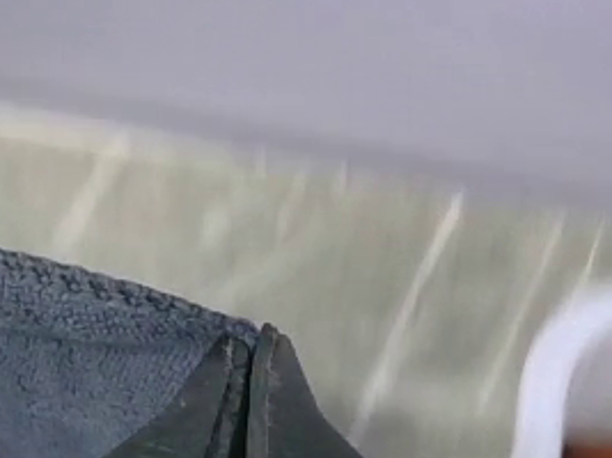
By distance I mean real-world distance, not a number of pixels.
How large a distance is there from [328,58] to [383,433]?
15.3cm

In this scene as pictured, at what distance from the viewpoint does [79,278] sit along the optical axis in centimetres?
14.9

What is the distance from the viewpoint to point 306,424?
0.333ft

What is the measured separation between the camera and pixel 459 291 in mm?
385

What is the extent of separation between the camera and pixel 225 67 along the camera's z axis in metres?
0.335

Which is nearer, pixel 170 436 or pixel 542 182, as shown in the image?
pixel 170 436

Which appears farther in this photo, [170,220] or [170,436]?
[170,220]

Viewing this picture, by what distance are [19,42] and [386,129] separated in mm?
146

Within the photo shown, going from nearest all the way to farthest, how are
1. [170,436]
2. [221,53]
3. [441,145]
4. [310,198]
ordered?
[170,436]
[221,53]
[441,145]
[310,198]

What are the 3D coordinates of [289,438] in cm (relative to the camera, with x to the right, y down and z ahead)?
(-0.2, 2.3, 9.7)

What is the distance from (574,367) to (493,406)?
0.095 meters

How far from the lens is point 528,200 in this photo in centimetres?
40.0

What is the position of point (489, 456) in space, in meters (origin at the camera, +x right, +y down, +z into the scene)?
(0.074, 0.093, 0.365)

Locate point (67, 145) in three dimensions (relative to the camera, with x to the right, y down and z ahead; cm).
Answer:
(-10.6, -3.7, 39.7)

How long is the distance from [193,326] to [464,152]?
24.0 cm

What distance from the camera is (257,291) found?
0.381 metres

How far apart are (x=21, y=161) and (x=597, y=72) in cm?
24.2

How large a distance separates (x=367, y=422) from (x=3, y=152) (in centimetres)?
19.7

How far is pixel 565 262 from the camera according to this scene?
39.1cm

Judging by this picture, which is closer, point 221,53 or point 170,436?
point 170,436

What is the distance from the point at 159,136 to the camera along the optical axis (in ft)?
1.312

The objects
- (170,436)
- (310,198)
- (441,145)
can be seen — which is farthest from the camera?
(310,198)

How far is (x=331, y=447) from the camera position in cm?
9.5
